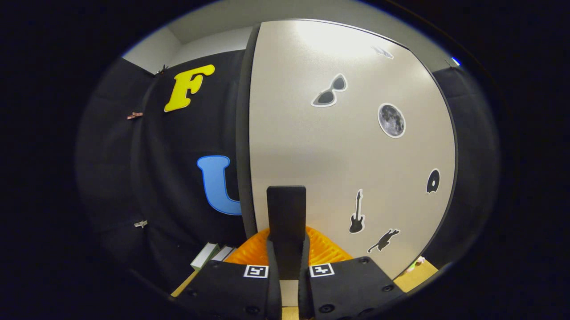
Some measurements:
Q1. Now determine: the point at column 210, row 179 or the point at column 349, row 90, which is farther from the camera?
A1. the point at column 210, row 179

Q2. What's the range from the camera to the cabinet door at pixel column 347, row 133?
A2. about 135 mm

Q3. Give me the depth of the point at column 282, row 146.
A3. about 137 mm

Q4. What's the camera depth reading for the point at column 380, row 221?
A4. about 145 mm

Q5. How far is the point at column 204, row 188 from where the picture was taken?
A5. about 590 mm

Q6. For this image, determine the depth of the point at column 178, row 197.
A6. about 573 mm

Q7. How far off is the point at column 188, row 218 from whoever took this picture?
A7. about 587 mm

